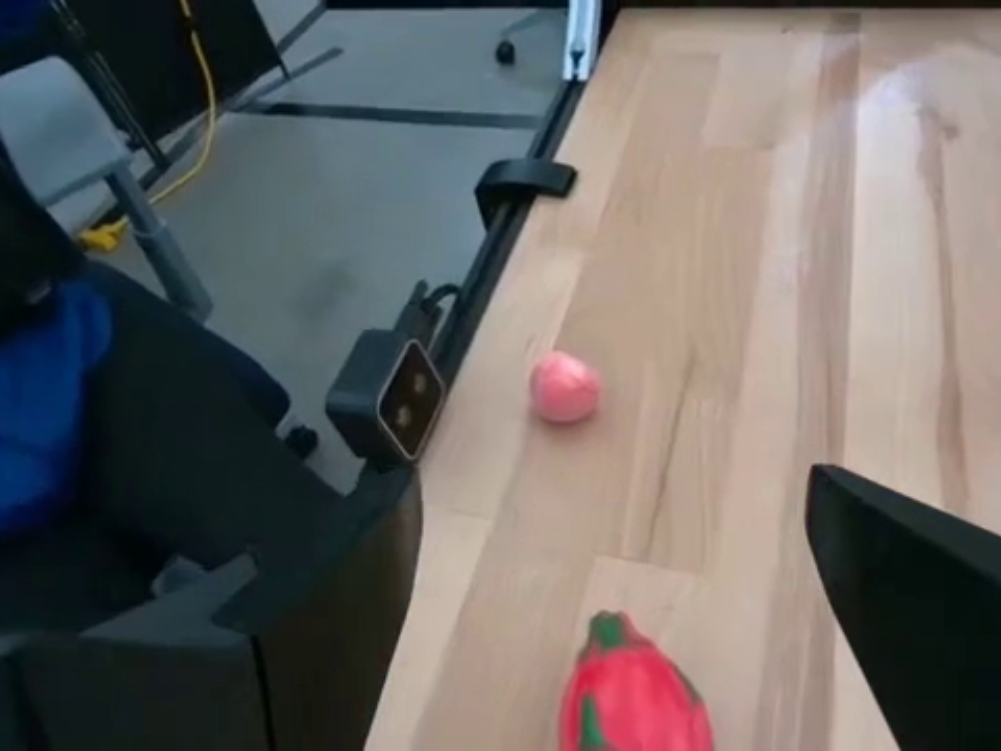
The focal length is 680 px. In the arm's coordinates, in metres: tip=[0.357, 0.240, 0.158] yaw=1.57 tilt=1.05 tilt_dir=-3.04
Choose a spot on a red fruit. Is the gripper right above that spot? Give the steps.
Red fruit: pixel (632, 699)
Going straight down, the gripper lands at: (648, 691)
Error right in the picture ≈ -0.005 m
Error up in the picture ≈ -0.002 m
Picture right, in the arm's axes = (cos(yaw), sin(yaw)) = (cos(1.57), sin(1.57)) = (0.001, 1.000)
Picture up, in the arm's axes = (-sin(yaw), cos(yaw)) = (-1.000, 0.001)
Move = error right × picture right + error up × picture up = -0.005 × (0.001, 1.000) + (-0.002) × (-1.000, 0.001) = (0.002, -0.005) m
New position = tip + move = (0.357, 0.240) + (0.002, -0.005) = (0.359, 0.235) m
Length of the move = √(0.002² + (-0.005)²) = 0.005 m
Lined up (within 0.02 m)? 0.005 < 0.02, so yes
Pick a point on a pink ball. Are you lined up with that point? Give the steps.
Pink ball: pixel (562, 386)
Going straight down, the gripper lands at: (648, 691)
Error right in the picture ≈ -0.027 m
Error up in the picture ≈ 0.132 m
Picture right, in the arm's axes = (cos(yaw), sin(yaw)) = (cos(1.57), sin(1.57)) = (0.001, 1.000)
Picture up, in the arm's axes = (-sin(yaw), cos(yaw)) = (-1.000, 0.001)
Move = error right × picture right + error up × picture up = -0.027 × (0.001, 1.000) + 0.132 × (-1.000, 0.001) = (-0.132, -0.027) m
New position = tip + move = (0.357, 0.240) + (-0.132, -0.027) = (0.225, 0.213) m
Length of the move = √((-0.132)² + (-0.027)²) = 0.135 m
Lined up (within 0.02 m)? 0.135 ≥ 0.02, so no
